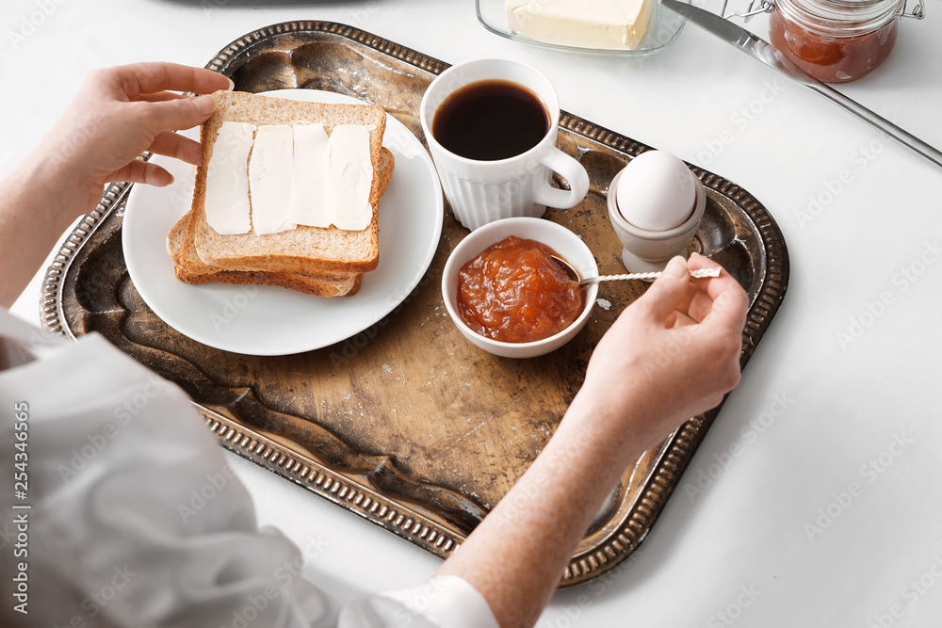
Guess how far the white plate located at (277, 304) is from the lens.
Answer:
About 658 millimetres.
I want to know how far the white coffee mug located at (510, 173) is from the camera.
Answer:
About 620 millimetres.
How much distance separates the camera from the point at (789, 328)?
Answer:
About 644 millimetres.
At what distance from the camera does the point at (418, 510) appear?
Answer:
About 599 millimetres.
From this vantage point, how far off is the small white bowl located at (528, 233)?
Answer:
About 636 millimetres.
